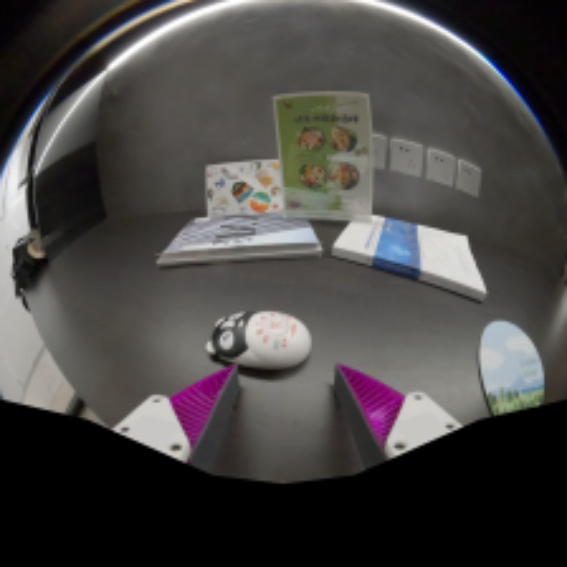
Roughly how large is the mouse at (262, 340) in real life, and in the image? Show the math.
Physical size ≈ 9.8 cm
Opposite edges: (211, 340), (310, 340)
Size in the image = 310 - 211 = 99 px
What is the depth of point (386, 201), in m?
0.508
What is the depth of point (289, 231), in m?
0.450
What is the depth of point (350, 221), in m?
0.512
